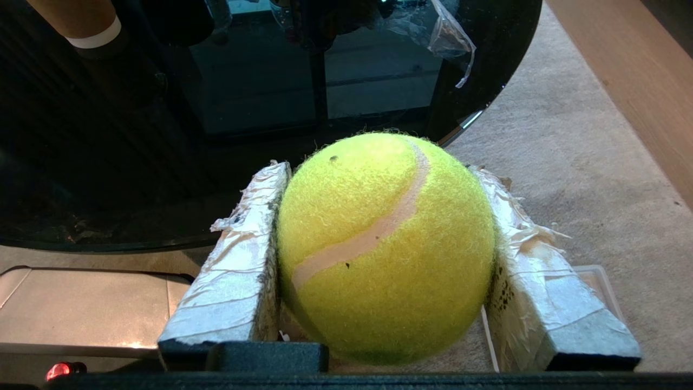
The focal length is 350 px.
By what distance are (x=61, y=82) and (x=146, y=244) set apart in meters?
0.220

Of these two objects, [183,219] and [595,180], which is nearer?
[183,219]

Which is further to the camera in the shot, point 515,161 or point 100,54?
point 515,161

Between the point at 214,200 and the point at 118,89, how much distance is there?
0.575 feet

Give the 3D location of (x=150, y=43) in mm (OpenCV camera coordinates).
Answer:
(-221, -172, 387)

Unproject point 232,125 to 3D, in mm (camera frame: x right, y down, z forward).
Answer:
(-112, -70, 339)

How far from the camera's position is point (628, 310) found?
2.261 feet

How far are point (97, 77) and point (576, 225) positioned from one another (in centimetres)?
89.5

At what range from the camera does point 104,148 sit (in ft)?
1.063

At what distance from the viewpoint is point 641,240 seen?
756mm

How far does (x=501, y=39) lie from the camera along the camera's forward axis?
39.3cm

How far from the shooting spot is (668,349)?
660 mm

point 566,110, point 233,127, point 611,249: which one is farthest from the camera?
point 566,110

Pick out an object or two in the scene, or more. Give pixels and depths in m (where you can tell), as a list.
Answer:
- black round table (136, 179): 0.310 m
- tennis ball (384, 246)

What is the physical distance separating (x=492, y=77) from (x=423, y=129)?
105mm

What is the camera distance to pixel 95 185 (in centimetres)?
30.6

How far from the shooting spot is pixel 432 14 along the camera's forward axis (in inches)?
15.72

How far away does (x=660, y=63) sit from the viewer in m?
1.002
